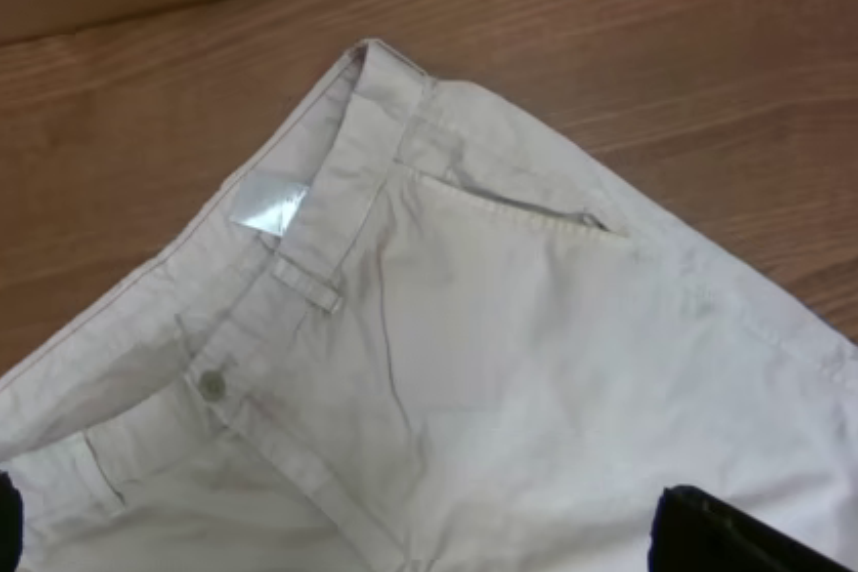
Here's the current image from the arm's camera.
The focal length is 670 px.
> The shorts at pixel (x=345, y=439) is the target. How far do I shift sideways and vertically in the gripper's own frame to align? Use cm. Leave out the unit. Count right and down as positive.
0.3, 20.1
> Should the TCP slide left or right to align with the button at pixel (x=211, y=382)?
left
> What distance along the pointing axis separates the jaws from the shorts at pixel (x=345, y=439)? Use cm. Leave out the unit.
25.4
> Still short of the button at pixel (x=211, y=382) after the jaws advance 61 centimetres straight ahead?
no
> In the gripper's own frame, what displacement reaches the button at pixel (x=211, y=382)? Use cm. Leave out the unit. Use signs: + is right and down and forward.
-8.1, 17.4, 27.6
